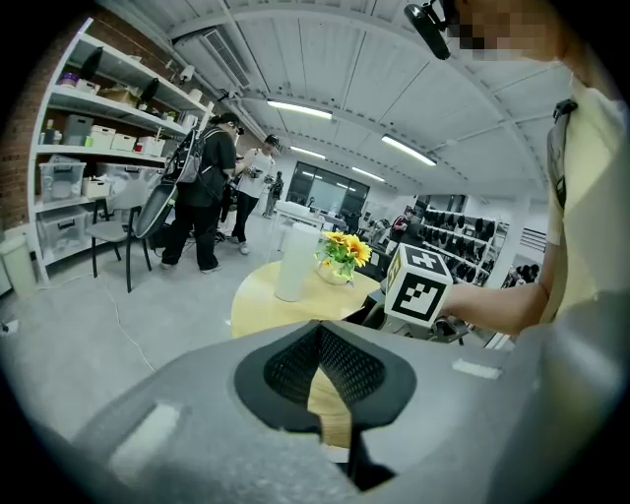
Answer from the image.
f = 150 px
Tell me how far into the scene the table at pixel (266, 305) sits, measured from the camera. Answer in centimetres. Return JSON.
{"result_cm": 29.2}
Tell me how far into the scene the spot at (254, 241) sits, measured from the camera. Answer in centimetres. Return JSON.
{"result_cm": 256.5}
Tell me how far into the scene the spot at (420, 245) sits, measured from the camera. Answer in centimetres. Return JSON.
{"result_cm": 135.4}
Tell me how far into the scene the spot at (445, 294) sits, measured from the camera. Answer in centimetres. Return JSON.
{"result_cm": 14.1}
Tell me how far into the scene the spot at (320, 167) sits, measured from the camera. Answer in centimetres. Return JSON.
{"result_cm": 485.1}
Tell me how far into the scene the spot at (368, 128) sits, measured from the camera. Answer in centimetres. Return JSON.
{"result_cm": 237.3}
